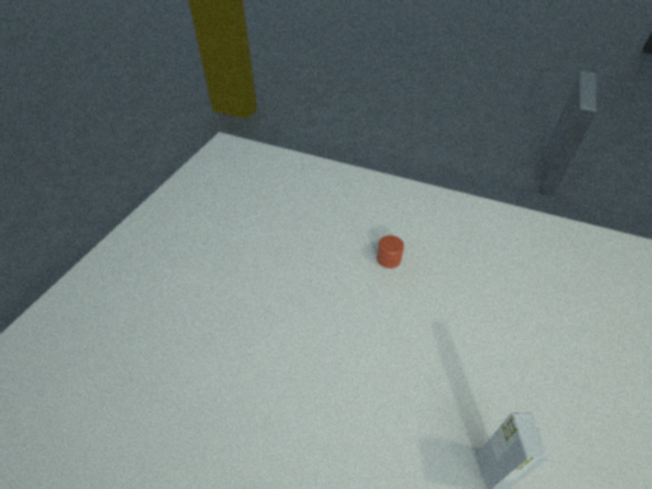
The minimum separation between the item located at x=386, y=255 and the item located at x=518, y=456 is 19.4 centimetres.
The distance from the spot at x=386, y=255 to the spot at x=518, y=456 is 22.7 centimetres.
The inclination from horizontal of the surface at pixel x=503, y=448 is 90°.
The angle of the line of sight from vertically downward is 43°.
